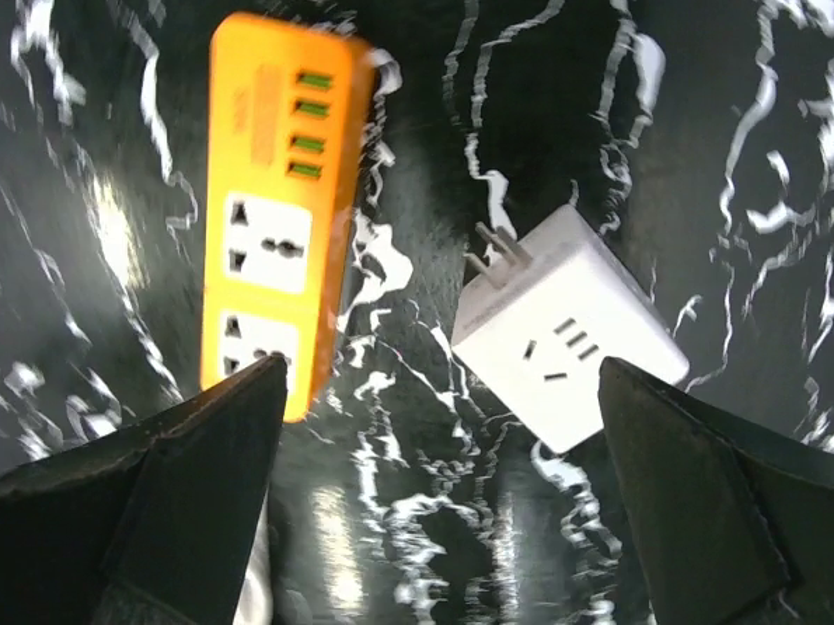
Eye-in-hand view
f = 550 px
> If I put my fingers on the right side of the small white charger at (555, 306), from the camera's view, are they between the small white charger at (555, 306) and the orange power strip at (290, 84)?
no
> Suppose a camera move to centre the orange power strip at (290, 84) is too small. Which side of centre will the orange power strip at (290, 84) still be on, right or left?
left
> If you slide a sheet of paper down over the printed photo from its top edge, which of the small white charger at (555, 306) or the orange power strip at (290, 84) gets hidden first?
the orange power strip
> If someone looks at a mirrored copy of this photo, which side, left or right, should they search for the small white charger at (555, 306)?
left
